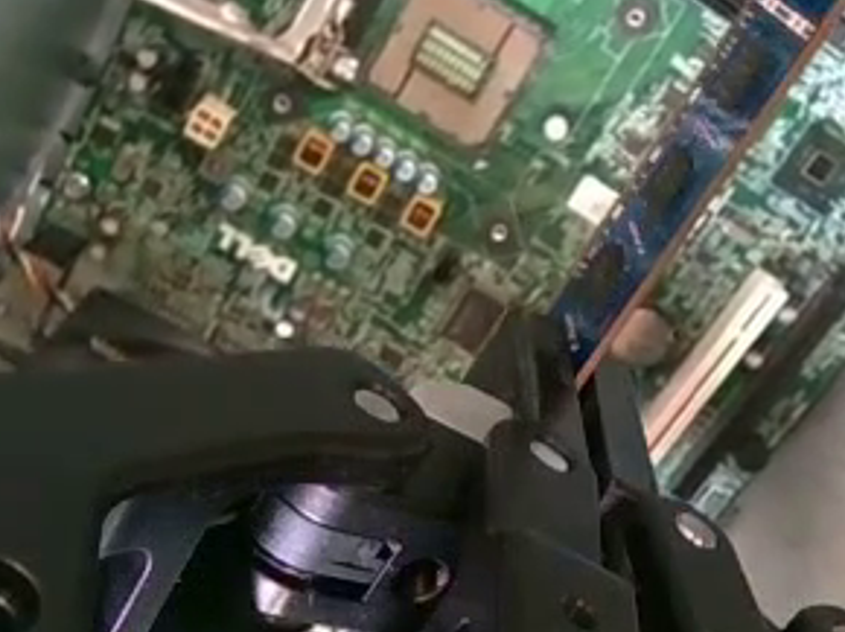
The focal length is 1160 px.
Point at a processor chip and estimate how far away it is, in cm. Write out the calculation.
Position in the image: (458, 53)
Endpoints: (398, 22), (514, 95)
Size in the image = sqrt((514 - 398)^2 + (95 - 22)^2) = 137 px
True size: about 3.9 cm
Distance from the camera = focal length * true size / size in the image = 1160 * 3.9 / 137 = 33.0 cm
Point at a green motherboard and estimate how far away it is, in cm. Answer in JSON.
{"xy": [394, 199], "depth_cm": 35.3}
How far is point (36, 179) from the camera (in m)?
0.352
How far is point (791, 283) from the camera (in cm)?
36.3
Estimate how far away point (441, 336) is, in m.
0.374
